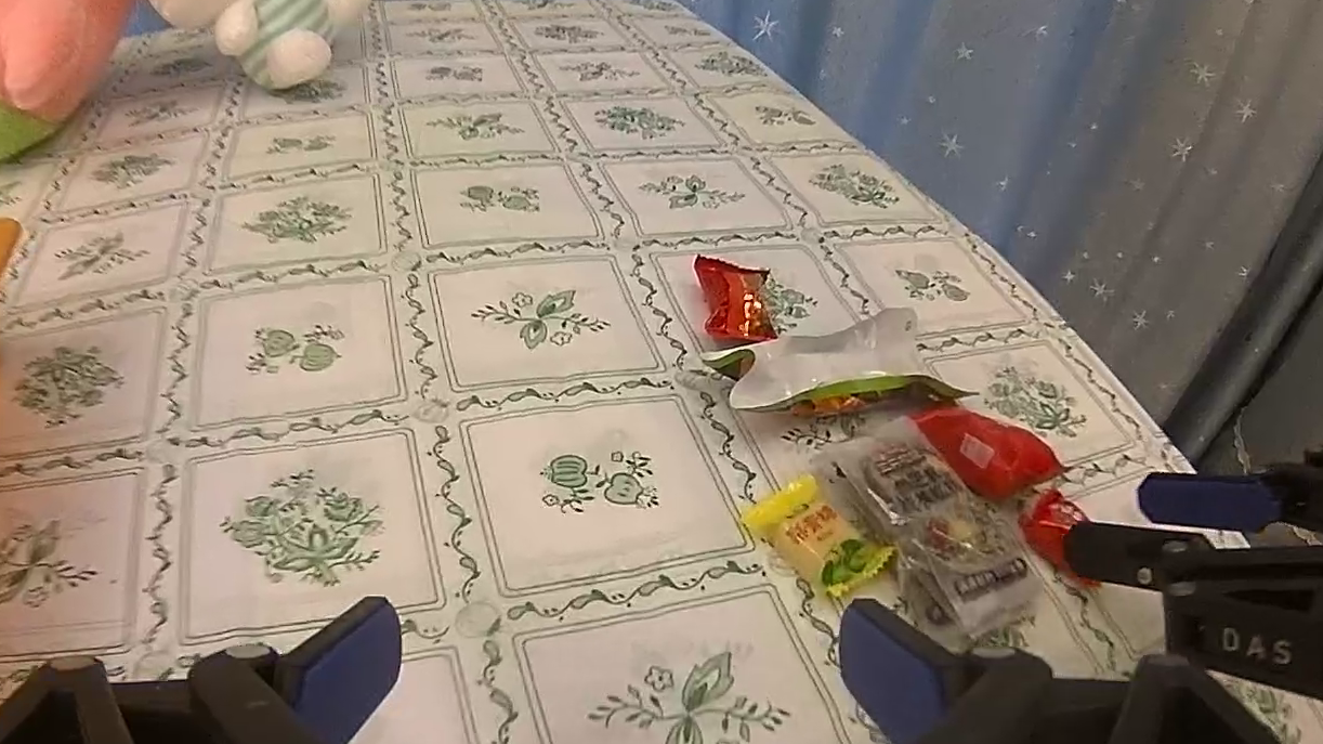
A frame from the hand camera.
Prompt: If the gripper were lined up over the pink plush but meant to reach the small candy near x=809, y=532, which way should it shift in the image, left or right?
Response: right

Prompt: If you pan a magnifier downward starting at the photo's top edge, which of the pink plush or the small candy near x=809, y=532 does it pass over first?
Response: the pink plush

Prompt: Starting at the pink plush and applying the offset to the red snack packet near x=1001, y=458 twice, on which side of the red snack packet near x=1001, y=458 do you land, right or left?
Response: right

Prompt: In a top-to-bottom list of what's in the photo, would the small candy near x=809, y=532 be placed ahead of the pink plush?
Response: no

